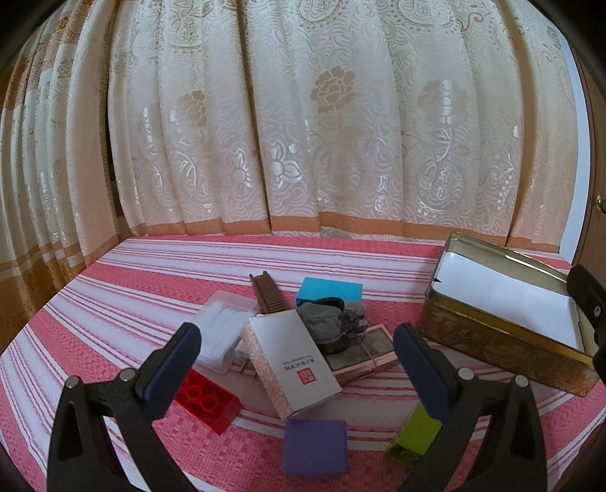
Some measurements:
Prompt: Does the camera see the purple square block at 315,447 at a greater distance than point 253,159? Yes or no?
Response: No.

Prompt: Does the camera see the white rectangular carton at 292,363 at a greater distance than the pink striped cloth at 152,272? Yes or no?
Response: No.

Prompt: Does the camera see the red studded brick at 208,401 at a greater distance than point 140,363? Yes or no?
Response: No.

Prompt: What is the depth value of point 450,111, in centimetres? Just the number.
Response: 26.1

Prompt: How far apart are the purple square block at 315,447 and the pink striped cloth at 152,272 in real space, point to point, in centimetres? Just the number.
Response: 35.2

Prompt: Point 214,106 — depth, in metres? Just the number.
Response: 0.308

